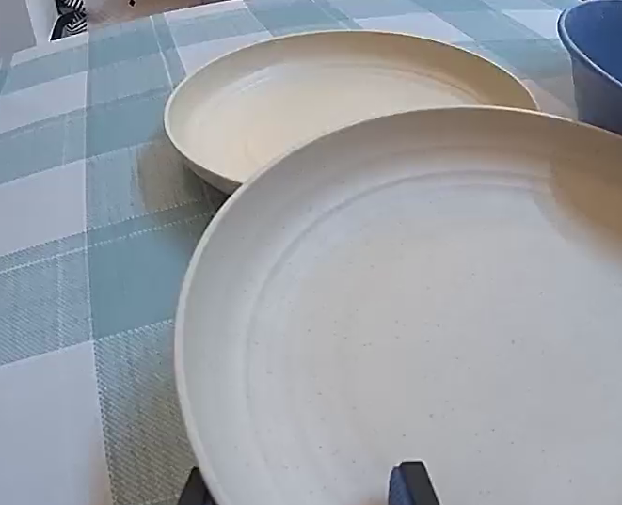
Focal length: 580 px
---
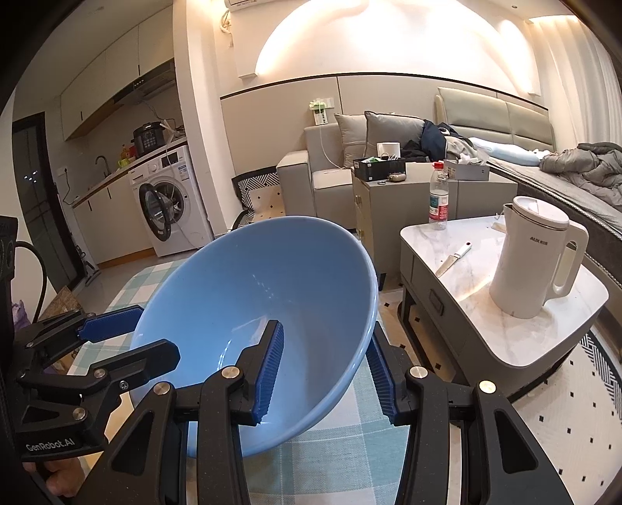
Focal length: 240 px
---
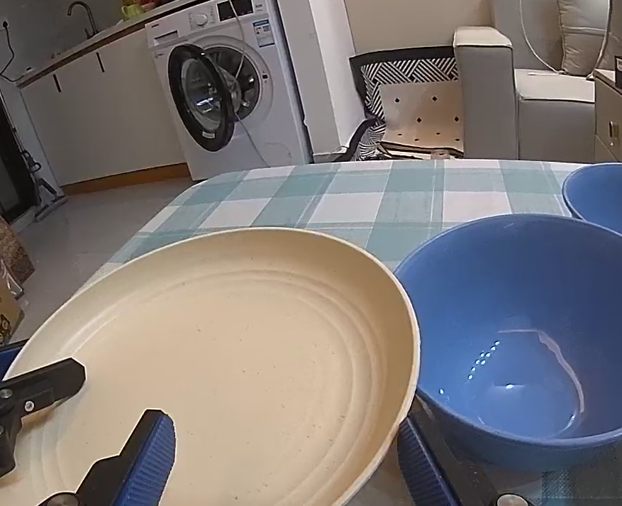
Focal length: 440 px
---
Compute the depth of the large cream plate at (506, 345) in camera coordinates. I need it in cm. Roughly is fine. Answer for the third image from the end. 16
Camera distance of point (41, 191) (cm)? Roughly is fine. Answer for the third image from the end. 30
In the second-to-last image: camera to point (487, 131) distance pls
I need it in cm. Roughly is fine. 161
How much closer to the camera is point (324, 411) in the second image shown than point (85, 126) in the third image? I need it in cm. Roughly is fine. 217
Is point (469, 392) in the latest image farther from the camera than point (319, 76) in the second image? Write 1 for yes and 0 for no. 0
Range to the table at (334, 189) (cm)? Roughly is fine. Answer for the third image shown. 56
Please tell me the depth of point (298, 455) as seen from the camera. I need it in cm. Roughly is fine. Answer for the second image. 19
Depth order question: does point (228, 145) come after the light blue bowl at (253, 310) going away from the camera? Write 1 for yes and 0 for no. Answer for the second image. 1
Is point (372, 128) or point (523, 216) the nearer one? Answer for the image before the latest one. point (523, 216)
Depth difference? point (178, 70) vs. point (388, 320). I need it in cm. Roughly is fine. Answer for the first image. 24
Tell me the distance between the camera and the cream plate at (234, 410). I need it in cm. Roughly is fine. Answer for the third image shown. 17
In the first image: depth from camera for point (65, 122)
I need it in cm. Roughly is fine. 36
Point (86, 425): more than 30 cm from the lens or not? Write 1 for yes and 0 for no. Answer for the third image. 0
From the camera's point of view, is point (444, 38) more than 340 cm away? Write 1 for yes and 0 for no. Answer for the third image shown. 0
